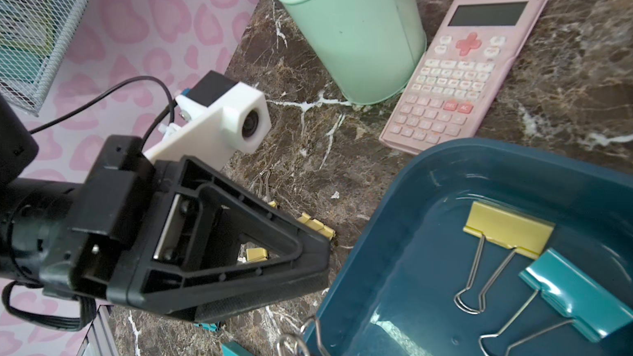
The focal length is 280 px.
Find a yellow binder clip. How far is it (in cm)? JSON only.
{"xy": [516, 231], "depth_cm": 20.3}
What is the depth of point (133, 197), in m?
0.109
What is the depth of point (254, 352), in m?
0.332
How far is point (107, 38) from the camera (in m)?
0.458
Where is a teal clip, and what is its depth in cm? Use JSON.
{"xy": [595, 313], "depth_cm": 16.9}
